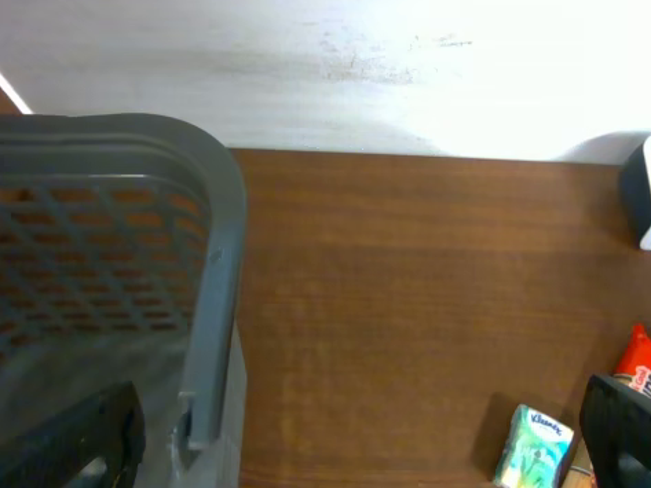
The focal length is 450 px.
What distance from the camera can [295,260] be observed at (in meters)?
0.535

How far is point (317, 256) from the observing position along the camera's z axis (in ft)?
1.758

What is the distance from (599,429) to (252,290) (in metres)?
0.453

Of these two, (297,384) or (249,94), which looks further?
(249,94)

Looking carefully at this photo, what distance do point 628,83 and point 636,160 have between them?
9.4 cm

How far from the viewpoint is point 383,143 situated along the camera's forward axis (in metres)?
0.606

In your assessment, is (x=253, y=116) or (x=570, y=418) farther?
(x=253, y=116)

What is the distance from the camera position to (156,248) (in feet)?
1.064

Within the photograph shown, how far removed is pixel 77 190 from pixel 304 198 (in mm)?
319

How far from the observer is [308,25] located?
472 millimetres

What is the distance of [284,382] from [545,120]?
447mm

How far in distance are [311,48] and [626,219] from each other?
448mm

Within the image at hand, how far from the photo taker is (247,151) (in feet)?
2.063

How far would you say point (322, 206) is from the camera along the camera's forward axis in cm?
57.4

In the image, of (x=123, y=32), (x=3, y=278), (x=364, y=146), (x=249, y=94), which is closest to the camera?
(x=3, y=278)

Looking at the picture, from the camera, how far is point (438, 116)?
21.93 inches

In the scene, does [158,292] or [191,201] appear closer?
[191,201]

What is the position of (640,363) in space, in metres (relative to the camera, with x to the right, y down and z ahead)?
(0.313, 0.119, 0.415)

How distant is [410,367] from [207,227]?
1.003 ft

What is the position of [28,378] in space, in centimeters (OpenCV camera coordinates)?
(-27.9, 12.7, 44.4)

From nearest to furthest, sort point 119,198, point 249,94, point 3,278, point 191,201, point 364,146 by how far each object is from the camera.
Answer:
point 191,201
point 119,198
point 3,278
point 249,94
point 364,146

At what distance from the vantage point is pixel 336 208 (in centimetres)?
57.3

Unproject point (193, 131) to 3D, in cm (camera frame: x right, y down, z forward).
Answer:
(-7.1, -6.1, 25.0)
